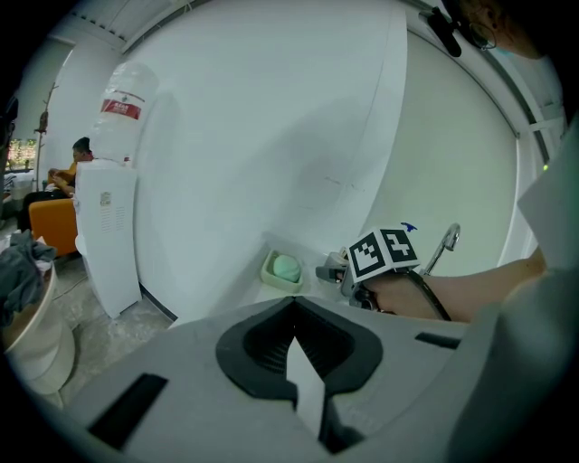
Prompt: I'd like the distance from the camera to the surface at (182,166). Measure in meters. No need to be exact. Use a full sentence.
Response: The camera's distance to the surface at (182,166) comes out to 0.42 m.

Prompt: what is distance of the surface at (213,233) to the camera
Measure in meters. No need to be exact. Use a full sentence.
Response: Looking through the camera, the surface at (213,233) is about 0.44 m away.

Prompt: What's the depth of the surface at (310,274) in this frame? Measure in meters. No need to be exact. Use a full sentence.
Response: Along the camera's viewing axis, the surface at (310,274) is 0.33 m out.

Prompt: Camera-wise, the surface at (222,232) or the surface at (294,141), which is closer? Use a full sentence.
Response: Comparing the surface at (222,232) with the surface at (294,141), the nearer to the camera is the surface at (294,141).

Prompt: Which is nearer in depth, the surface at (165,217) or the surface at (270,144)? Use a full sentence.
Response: Between the surface at (165,217) and the surface at (270,144), the one closer to the camera is the surface at (270,144).

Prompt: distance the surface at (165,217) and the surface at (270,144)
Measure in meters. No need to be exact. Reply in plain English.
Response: Straight-line distance, the surface at (165,217) to the surface at (270,144): 0.54 m.

